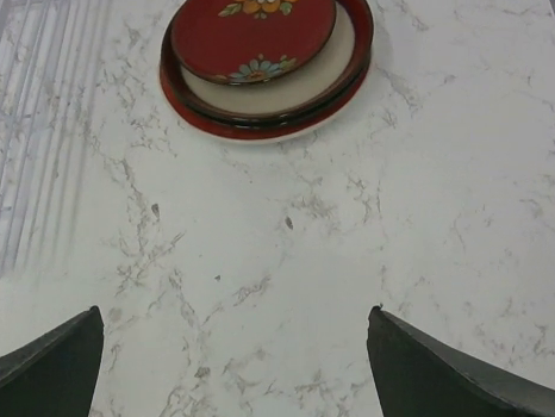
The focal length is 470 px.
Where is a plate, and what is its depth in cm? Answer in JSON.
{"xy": [250, 26], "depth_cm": 45.4}
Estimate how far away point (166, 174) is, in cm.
46.0
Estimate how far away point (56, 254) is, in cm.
44.5
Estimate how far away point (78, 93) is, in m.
0.522
